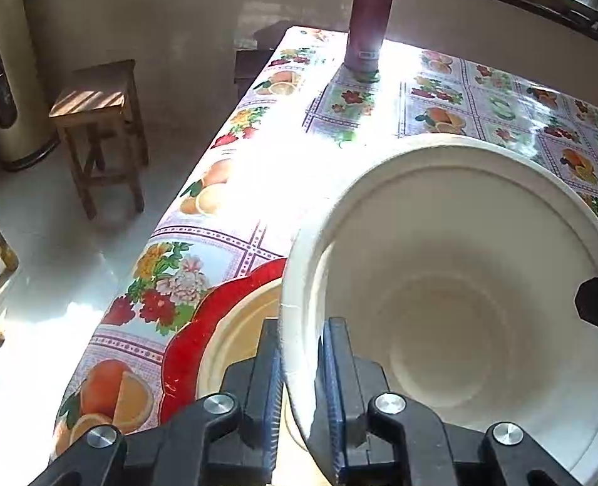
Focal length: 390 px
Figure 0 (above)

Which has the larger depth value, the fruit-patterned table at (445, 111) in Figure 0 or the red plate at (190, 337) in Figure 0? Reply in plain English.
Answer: The more distant is the fruit-patterned table.
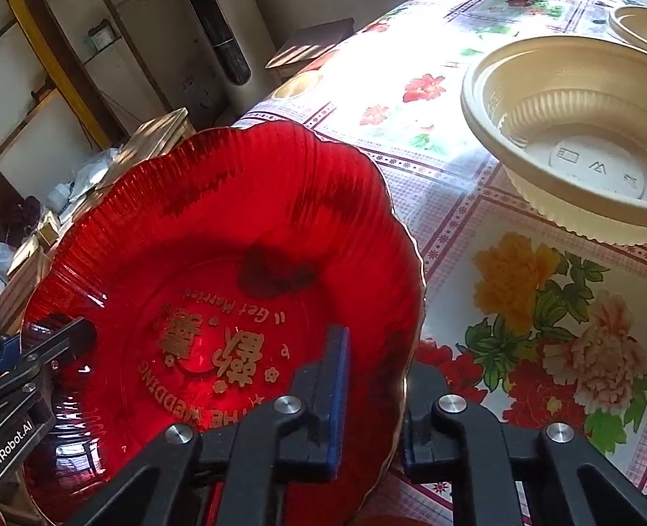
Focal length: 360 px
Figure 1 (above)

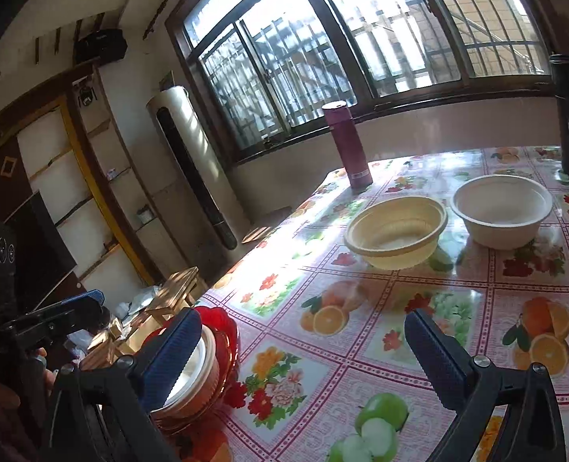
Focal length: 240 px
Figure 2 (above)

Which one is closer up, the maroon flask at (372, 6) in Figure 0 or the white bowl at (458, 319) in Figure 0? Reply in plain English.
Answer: The nearer one is the white bowl.
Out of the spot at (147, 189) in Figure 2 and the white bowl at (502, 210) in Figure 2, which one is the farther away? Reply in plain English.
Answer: The spot at (147, 189) in Figure 2, I'd say.
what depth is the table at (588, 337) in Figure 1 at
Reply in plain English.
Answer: That's 4.1 inches.
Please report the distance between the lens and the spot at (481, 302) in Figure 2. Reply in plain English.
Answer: 7.0 inches.
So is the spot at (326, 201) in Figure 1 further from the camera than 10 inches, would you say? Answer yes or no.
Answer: no
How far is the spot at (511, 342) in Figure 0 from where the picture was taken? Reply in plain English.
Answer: 6.3 inches, roughly.
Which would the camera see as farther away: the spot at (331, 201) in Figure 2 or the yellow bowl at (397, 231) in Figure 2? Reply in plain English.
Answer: Farther: the spot at (331, 201) in Figure 2
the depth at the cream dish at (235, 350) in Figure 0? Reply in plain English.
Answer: 7.6 inches or so.
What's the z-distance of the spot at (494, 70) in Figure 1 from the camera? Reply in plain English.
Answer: Roughly 5.8 inches from the viewpoint.
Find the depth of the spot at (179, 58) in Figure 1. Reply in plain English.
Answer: Estimated at 63.5 inches.
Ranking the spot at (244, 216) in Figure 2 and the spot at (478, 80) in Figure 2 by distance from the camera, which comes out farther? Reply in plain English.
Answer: The spot at (244, 216) in Figure 2 is further away.
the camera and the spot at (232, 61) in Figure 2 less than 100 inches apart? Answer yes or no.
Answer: yes
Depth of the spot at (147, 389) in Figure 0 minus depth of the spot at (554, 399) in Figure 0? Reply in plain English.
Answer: 4.3 inches behind.
